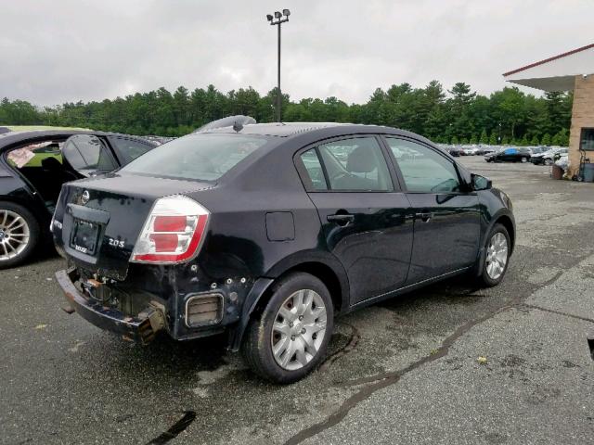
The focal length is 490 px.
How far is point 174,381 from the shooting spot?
3.00 m

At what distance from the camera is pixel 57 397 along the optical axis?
110 inches

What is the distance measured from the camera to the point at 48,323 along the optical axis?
3.92 metres

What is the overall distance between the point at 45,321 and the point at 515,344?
11.8 ft

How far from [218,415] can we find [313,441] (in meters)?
0.55

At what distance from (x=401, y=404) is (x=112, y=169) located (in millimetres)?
4680

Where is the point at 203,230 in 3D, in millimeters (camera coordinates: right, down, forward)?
(-478, 40, 2533)

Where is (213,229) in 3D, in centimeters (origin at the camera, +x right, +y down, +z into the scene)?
(-43, 4, 256)

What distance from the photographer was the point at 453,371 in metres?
3.15

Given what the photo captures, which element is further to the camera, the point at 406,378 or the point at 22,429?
the point at 406,378

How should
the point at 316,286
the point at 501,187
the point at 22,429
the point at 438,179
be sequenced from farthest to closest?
the point at 501,187, the point at 438,179, the point at 316,286, the point at 22,429

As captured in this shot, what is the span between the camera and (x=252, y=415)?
8.64ft

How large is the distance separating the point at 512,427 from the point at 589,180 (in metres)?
20.8

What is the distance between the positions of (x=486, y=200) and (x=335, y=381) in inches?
97.5

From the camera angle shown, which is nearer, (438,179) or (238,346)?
(238,346)

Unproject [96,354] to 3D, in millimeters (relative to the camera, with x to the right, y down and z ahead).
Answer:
(-1355, 892, 3334)

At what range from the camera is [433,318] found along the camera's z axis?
4.08 meters

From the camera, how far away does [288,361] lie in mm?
2928

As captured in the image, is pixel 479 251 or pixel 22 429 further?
pixel 479 251

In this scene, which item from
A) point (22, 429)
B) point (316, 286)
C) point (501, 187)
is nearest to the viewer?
point (22, 429)

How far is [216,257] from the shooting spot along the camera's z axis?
258 cm

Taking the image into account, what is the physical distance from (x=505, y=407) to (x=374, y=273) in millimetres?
1156

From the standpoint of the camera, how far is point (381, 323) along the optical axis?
3977 mm
